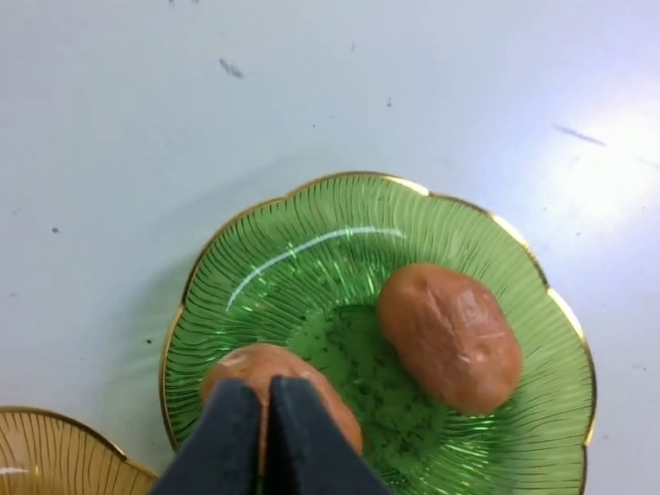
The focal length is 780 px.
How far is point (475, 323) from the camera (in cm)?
43.0
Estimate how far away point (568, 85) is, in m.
0.576
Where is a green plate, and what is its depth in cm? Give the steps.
Pixel: (483, 474)
Opposite edges: (189, 279), (594, 419)
Apparent span = sqrt((594 - 189)^2 + (419 - 279)^2) = 429 px
Actual span: about 24.6 cm
Distance = focal length * actual span / apparent span = 780 * 24.6 / 429 = 44.7 cm
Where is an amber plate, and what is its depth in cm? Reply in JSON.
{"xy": [4, 474], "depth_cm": 40.0}
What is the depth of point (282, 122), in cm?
52.3
